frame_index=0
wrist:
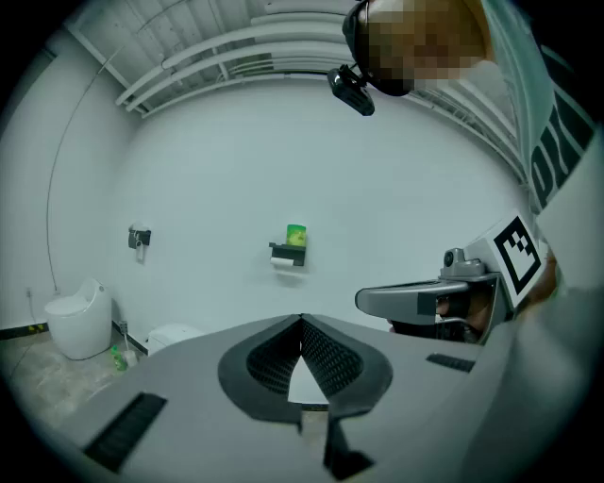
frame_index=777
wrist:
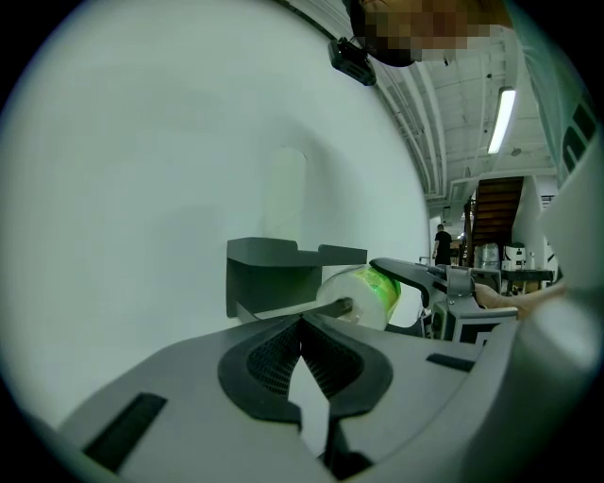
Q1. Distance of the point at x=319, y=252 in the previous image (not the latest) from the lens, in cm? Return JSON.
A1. {"result_cm": 71.6}

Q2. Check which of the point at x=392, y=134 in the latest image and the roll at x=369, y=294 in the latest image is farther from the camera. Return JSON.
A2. {"result": "point at x=392, y=134 in the latest image"}

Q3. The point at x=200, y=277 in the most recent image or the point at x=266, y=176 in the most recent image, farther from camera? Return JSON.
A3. {"result": "point at x=266, y=176 in the most recent image"}

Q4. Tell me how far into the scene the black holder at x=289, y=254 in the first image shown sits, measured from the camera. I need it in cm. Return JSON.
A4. {"result_cm": 72.0}

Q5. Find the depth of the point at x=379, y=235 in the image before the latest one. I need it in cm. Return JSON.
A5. {"result_cm": 70.9}

